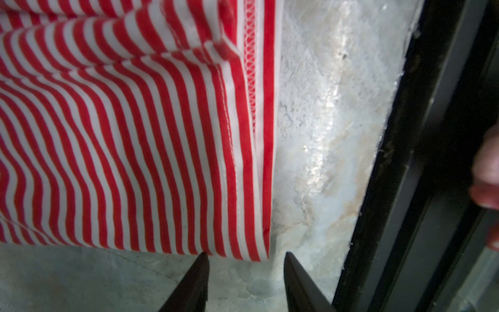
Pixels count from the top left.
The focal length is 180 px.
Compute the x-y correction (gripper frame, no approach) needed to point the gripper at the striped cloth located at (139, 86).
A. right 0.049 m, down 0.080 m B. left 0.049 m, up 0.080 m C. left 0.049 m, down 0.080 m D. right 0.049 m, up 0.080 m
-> B
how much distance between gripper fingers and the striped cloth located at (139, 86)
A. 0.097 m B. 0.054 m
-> A
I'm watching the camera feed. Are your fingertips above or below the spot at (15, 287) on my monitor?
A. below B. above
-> B
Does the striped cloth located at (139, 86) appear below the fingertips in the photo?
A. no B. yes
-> A
